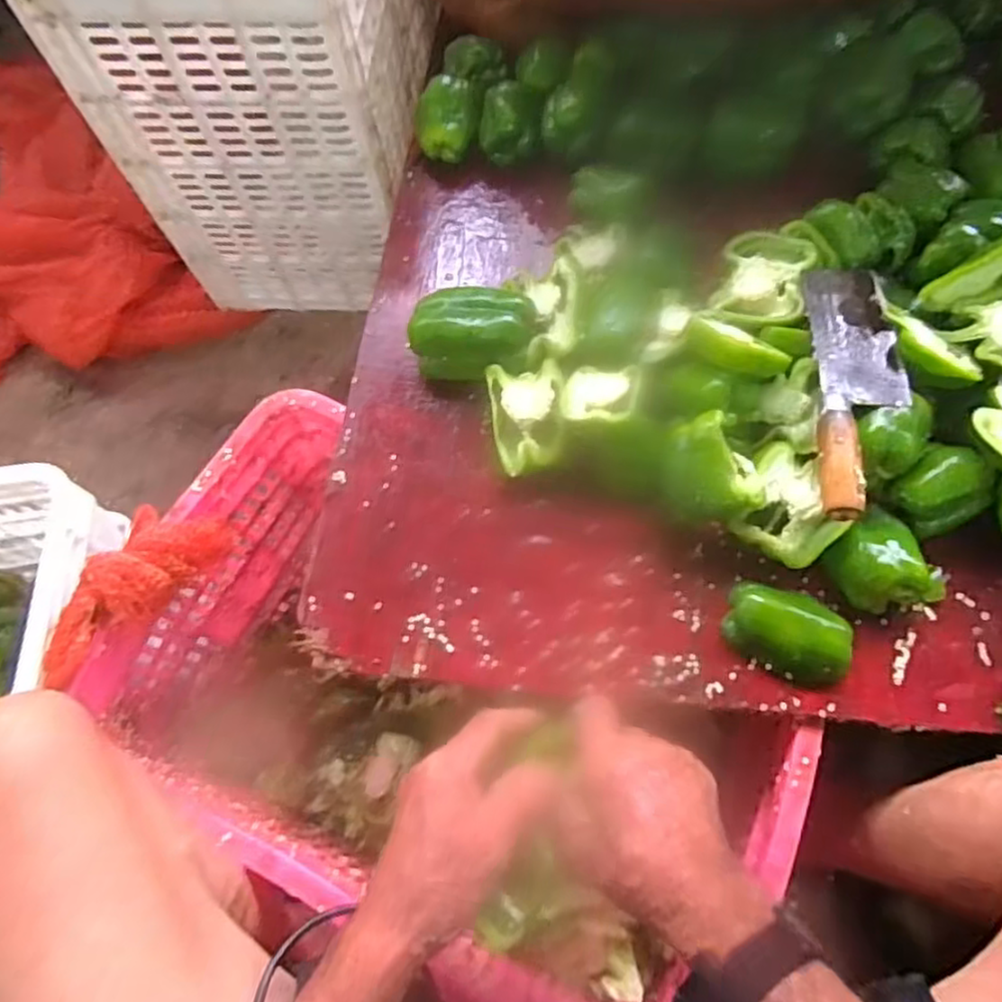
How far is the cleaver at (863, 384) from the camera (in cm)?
53.6
